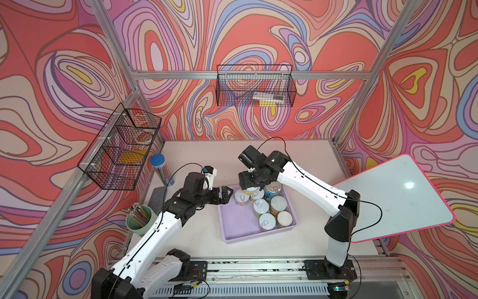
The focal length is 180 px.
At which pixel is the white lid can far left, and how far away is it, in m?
(261, 206), 0.873 m
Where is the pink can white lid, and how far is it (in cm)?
(267, 221), 82.7 cm
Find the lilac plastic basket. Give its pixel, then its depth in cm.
(241, 224), 87.4 cm
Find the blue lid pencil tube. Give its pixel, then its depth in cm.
(158, 161), 86.7 cm
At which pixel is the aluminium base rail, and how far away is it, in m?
(276, 279), 0.743 m
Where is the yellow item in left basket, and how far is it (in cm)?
(136, 157), 72.8 cm
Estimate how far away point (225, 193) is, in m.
0.697
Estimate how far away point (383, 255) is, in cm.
81.4
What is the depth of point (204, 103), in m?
1.050
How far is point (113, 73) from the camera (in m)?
0.800
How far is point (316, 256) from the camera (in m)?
0.807
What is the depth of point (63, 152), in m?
0.575
